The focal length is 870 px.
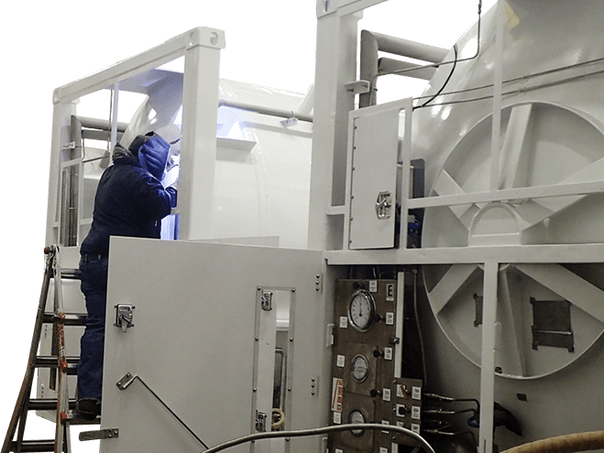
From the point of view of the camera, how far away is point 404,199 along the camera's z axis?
19.4 ft

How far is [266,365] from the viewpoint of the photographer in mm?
6117

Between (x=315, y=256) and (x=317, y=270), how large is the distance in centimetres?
10

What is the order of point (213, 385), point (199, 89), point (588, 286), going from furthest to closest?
point (199, 89) → point (213, 385) → point (588, 286)

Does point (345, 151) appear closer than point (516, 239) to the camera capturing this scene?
No

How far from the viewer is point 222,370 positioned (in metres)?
5.94

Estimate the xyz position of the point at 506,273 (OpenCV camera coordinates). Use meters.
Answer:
(1.27, 0.29, 5.38)

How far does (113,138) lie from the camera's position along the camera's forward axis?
8.35 meters

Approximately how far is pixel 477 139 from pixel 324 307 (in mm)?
1679

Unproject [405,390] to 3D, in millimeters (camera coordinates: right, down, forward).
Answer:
(693, 1095, 5812)

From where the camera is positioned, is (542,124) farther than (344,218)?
No

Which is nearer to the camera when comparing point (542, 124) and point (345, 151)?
point (542, 124)

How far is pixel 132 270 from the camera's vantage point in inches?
223

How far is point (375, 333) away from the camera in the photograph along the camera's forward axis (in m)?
6.09

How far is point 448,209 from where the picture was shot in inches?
234

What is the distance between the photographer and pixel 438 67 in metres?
6.43

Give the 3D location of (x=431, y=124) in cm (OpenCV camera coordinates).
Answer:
(94, -74, 630)

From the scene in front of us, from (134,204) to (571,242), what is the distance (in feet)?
11.1

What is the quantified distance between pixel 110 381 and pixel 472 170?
272 cm

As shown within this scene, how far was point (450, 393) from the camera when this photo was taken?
19.3 feet

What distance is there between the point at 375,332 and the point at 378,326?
2.1 inches

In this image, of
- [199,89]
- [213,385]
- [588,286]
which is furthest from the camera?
[199,89]

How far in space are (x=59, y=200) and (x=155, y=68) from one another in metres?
2.22
